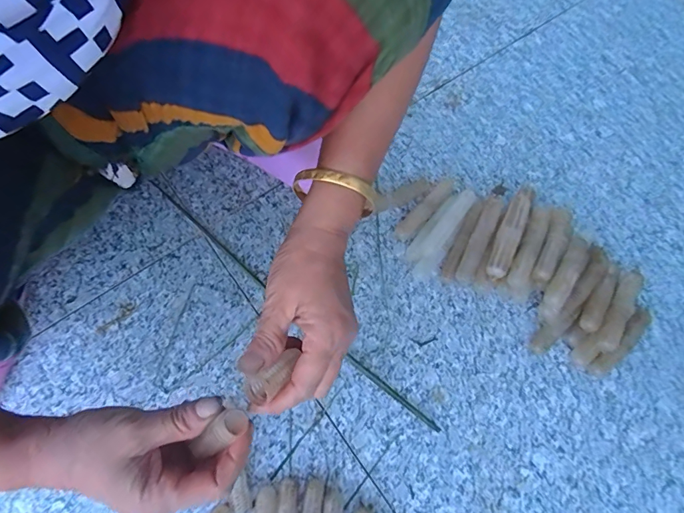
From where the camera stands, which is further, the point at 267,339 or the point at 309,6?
the point at 267,339

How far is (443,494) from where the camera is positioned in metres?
0.394

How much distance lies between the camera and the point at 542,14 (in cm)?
62.2

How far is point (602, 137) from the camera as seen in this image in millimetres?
555

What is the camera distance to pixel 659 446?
43.0 centimetres

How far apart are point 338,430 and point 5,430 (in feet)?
0.872

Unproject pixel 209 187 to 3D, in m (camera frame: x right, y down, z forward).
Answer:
(-0.158, -0.081, 0.481)

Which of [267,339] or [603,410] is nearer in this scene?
[267,339]

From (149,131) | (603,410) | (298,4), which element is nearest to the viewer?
(298,4)

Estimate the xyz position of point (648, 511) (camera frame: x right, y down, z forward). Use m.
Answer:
(0.287, 0.241, 0.408)

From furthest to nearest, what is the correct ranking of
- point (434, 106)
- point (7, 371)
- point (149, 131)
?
1. point (434, 106)
2. point (7, 371)
3. point (149, 131)

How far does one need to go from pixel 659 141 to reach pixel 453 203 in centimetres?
31.6

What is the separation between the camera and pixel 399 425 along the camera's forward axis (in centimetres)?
41.0

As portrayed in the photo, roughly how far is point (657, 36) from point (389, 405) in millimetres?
661

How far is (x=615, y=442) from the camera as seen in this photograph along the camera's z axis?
42.6cm

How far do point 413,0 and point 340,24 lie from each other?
1.19 inches

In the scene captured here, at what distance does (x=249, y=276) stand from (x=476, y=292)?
25.0 cm

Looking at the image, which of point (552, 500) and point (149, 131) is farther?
point (552, 500)

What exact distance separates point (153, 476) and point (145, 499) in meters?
0.013

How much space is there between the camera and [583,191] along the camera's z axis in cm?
52.5

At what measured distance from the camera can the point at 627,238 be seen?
0.508m

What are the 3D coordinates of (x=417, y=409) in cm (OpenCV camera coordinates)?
(7.3, 15.2, 41.7)

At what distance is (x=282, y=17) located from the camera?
14.7 cm
